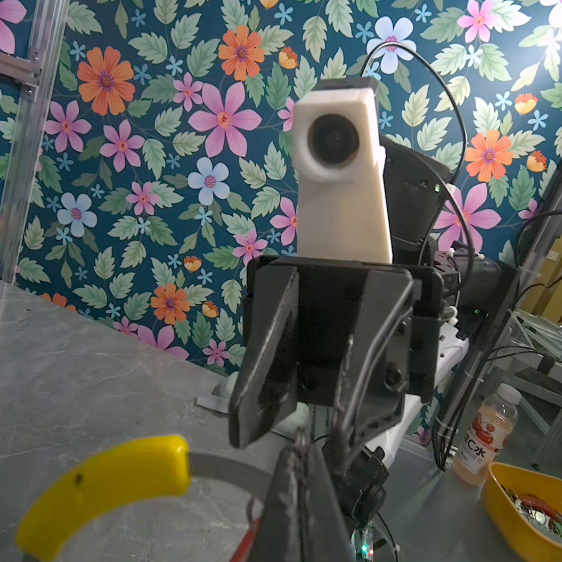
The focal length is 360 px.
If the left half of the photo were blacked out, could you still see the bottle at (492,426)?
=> yes
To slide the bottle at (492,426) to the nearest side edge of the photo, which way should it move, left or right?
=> right
